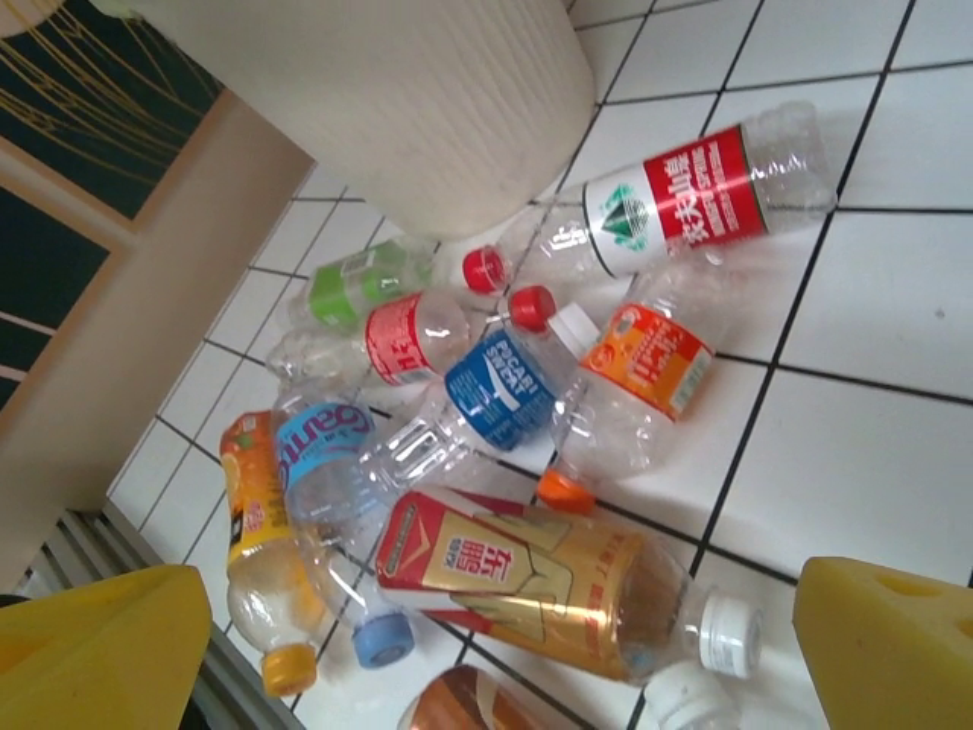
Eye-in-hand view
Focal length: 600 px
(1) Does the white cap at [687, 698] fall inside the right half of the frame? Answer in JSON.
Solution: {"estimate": "yes"}
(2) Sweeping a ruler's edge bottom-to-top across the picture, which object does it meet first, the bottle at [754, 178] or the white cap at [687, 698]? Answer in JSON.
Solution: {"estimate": "the white cap"}
